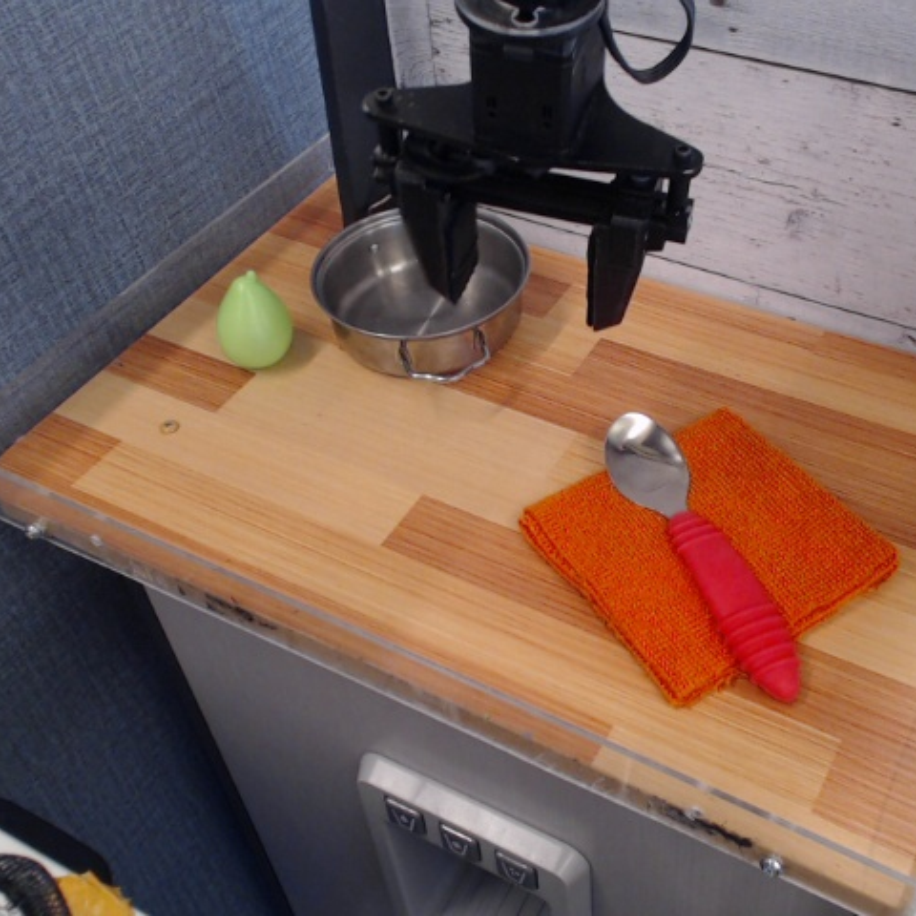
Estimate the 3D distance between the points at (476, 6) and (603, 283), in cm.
9.5
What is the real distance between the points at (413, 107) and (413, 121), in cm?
0.6
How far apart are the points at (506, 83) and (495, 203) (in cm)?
4.9
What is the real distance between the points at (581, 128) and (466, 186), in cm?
4.1
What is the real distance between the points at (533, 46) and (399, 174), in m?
0.07
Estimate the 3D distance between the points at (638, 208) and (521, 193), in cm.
3.8
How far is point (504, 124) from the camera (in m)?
0.33
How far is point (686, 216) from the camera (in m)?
0.35
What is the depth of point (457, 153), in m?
0.36
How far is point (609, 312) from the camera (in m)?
0.37
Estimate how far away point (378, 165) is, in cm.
36.0
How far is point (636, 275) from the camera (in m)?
0.36
